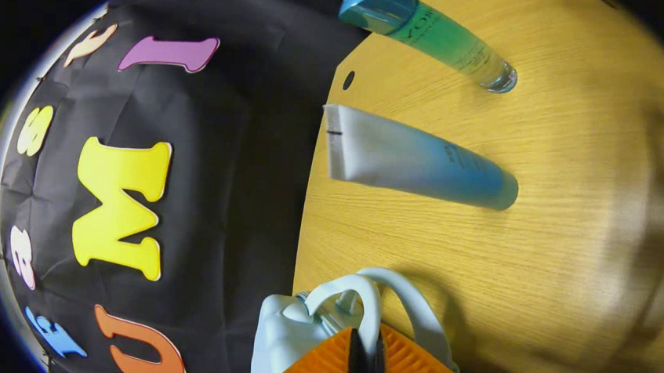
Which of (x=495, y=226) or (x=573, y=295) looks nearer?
(x=573, y=295)

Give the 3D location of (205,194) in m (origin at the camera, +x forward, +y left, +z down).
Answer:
(0.523, 0.289, 0.010)

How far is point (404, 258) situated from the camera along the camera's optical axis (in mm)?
235

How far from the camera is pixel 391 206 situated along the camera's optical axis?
0.278 metres

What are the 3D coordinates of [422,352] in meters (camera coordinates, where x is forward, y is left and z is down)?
(0.086, -0.040, 0.086)

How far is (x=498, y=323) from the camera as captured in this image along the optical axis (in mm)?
121

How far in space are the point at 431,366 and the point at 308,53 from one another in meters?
0.782

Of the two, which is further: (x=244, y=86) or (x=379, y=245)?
(x=244, y=86)

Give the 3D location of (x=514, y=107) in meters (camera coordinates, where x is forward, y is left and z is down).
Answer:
(0.154, -0.140, -0.080)

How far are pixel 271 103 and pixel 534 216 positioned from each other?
625mm

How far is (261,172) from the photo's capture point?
1.905 feet

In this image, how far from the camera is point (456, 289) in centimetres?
16.6

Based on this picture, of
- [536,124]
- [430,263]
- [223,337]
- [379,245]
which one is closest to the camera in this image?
[536,124]

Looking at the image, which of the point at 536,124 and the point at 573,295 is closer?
the point at 573,295

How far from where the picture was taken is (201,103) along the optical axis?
539 millimetres

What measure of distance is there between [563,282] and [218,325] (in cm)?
65.2

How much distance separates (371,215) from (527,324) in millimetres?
229

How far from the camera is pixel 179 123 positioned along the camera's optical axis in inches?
20.29

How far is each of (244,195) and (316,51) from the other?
50.4 centimetres

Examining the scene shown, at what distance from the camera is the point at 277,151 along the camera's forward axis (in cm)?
60.3

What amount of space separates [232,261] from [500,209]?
0.543 metres

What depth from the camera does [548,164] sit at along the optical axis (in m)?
0.122

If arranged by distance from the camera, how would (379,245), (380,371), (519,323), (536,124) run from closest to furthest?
(380,371), (519,323), (536,124), (379,245)
